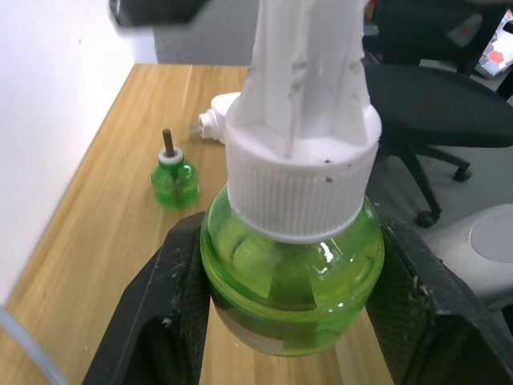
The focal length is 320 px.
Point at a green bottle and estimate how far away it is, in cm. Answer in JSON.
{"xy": [287, 298], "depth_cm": 6.1}
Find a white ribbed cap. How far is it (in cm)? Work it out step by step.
Pixel: (307, 192)
Endpoints: (226, 121), (380, 121)
Apparent size = 380 − 226 = 154 px
True size ≈ 2.8 cm
Depth = focal length × true size ÷ apparent size = 320 × 2.8 ÷ 154 = 5.8 cm
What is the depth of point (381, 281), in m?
0.074
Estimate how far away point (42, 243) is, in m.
0.271
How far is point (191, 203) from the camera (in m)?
0.296
